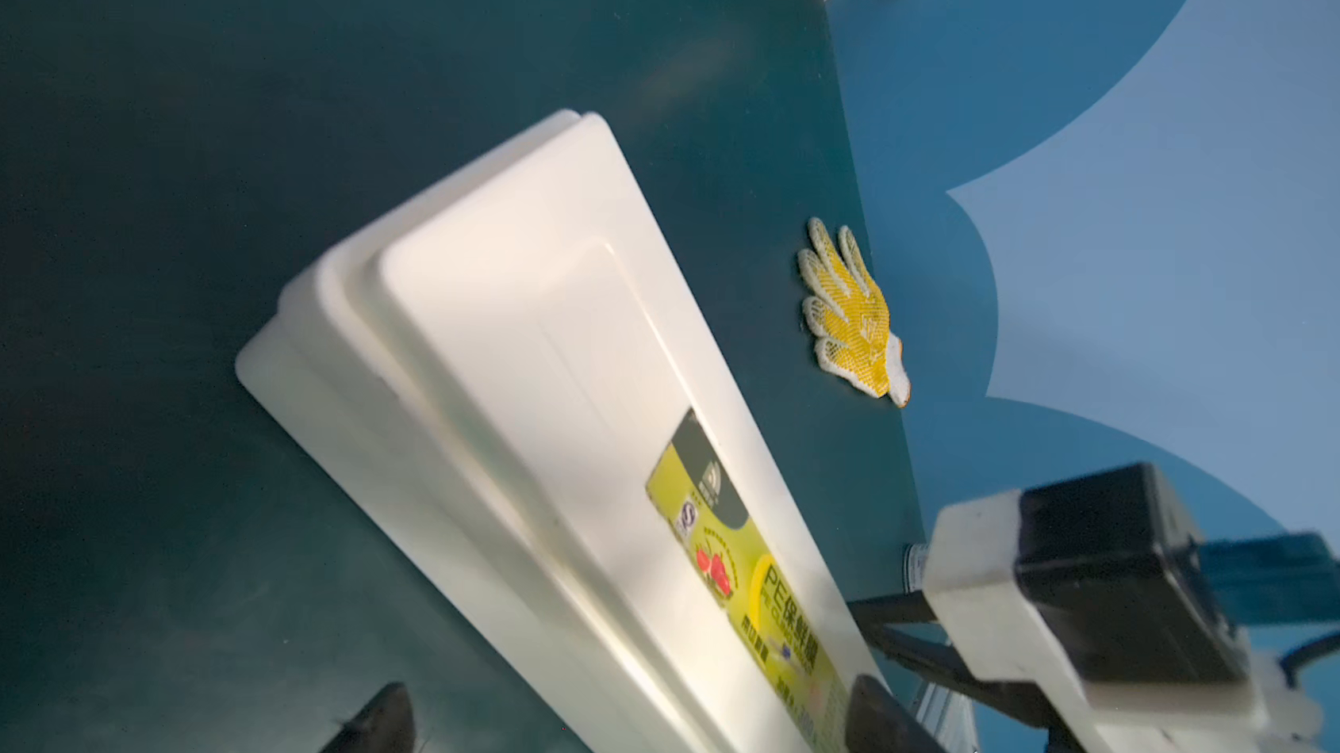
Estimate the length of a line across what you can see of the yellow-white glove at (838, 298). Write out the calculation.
Physical size ≈ 16.9 cm
Edge pixels: (809, 222), (877, 397)
Size in pixels = √((877 - 809)² + (397 - 222)²) = 188 px
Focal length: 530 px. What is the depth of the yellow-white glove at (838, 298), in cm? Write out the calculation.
Depth = focal length · physical size / size in pixels = 530 · 16.9 / 188 = 47.6 cm
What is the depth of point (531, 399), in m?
0.109
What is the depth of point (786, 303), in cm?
40.3
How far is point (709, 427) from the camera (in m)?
0.154
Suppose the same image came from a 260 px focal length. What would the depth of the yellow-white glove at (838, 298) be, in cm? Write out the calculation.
Depth = focal length · physical size / size in pixels = 260 · 16.9 / 188 = 23.4 cm
